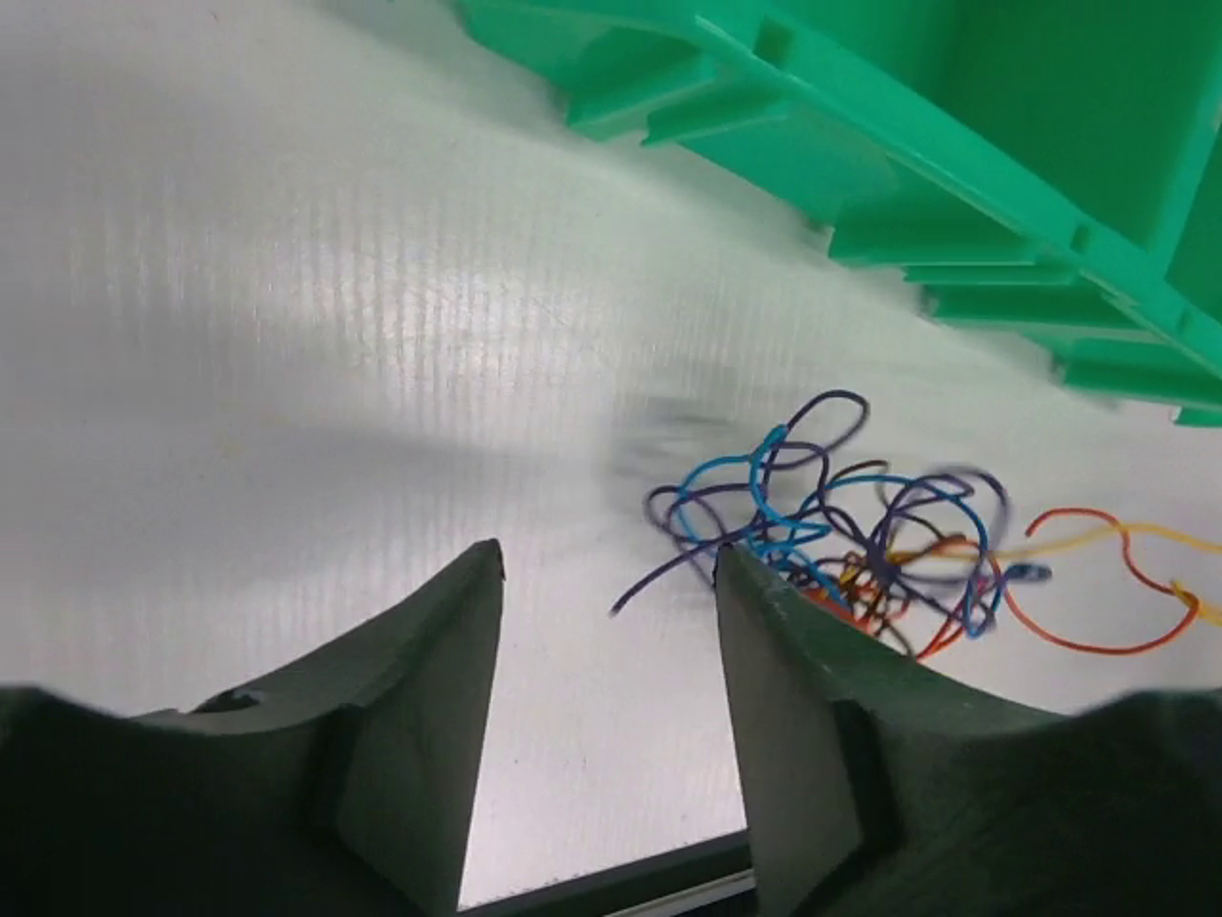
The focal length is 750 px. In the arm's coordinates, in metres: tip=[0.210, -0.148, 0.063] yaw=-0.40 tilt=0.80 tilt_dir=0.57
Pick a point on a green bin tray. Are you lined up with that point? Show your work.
Green bin tray: at (1020, 180)
Spot straight below the gripper: (502, 490)
Error right in the picture ≈ 0.080 m
Error up in the picture ≈ 0.072 m
Picture right, in the arm's axes = (cos(yaw), sin(yaw)) = (cos(-0.40), sin(-0.40)) = (0.921, -0.389)
Picture up, in the arm's axes = (-sin(yaw), cos(yaw)) = (0.389, 0.921)
Move = error right × picture right + error up × picture up = 0.080 × (0.921, -0.389) + 0.072 × (0.389, 0.921) = (0.102, 0.035) m
New position = tip + move = (0.210, -0.148) + (0.102, 0.035) = (0.312, -0.113) m
Length of the move = √(0.102² + 0.035²) = 0.108 m
Lined up (within 0.02 m)? 0.108 ≥ 0.02, so no
